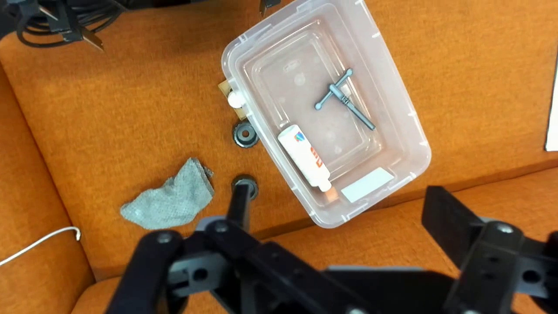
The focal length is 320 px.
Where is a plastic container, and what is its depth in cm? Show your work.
Pixel: (383, 83)
Edge pixels: (260, 140), (398, 74)
Apparent span = sqrt((398 - 260)^2 + (140 - 74)^2) = 153 px
Physical span ≈ 28.2 cm
Distance = focal length * physical span / apparent span = 320 * 28.2 / 153 = 59.0 cm
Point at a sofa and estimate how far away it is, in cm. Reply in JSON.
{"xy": [144, 109], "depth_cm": 65.1}
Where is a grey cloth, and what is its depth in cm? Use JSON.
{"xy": [172, 198], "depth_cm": 66.4}
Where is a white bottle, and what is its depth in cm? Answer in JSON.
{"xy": [303, 154], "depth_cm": 67.2}
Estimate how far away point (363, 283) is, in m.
0.091
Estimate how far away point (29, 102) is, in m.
0.612
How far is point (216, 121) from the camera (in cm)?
68.2
